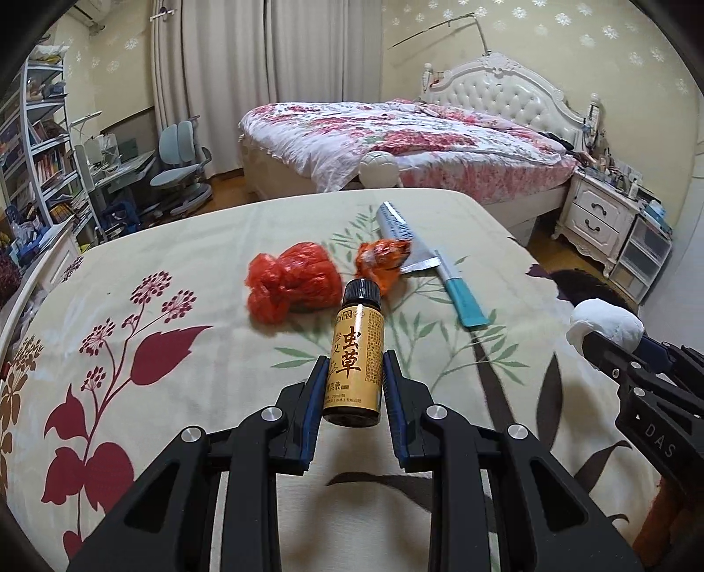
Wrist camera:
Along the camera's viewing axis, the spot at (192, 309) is 8 inches out.
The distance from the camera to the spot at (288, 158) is 32 inches.
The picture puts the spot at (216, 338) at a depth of 8 inches.
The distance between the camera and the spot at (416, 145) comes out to 26 inches.
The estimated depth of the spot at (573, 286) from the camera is 15 inches.
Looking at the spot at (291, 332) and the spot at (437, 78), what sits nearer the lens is the spot at (291, 332).
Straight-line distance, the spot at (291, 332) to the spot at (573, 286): 19 inches.
